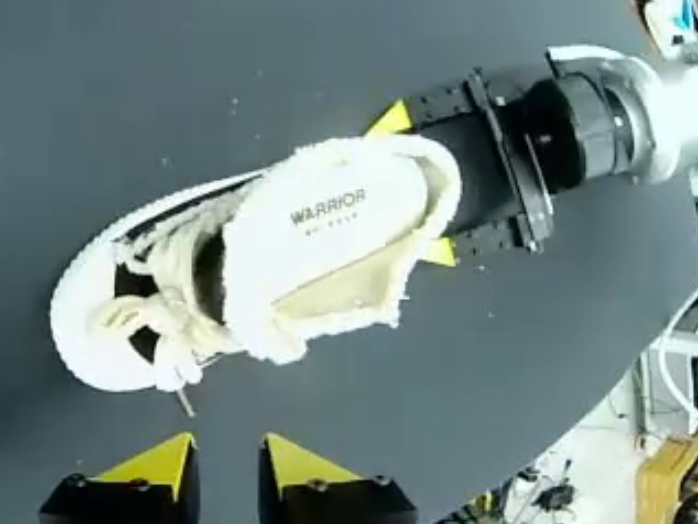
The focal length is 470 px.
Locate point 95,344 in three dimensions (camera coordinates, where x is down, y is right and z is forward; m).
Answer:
(0.043, -0.126, 0.207)

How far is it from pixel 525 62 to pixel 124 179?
362 millimetres

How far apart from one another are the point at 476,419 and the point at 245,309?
0.823 feet

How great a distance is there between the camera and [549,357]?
0.39m

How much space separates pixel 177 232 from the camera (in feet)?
0.70

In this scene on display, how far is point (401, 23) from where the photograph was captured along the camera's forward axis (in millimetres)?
339

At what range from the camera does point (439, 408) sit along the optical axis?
1.140ft

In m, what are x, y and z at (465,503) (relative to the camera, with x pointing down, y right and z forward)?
(0.207, 0.114, 0.364)

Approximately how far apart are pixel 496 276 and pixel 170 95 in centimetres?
27.8

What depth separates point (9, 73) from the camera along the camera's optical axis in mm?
231

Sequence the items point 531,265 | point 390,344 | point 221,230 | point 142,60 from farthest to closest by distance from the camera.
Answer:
point 531,265 > point 390,344 > point 142,60 > point 221,230

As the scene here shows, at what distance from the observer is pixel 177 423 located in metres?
0.28

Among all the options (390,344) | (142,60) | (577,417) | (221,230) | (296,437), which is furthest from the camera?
(577,417)

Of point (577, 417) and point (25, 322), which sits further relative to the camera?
point (577, 417)

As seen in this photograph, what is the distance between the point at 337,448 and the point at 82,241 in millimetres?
225

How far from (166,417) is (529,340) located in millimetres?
298

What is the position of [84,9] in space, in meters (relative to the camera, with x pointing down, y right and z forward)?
(-0.179, -0.170, 0.249)

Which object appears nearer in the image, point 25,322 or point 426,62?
point 25,322

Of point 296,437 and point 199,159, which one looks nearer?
point 199,159

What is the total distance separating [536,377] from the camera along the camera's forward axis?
0.39m

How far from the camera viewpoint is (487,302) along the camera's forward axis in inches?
14.28

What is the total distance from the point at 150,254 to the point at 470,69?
29.8 cm

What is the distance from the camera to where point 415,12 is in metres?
0.34
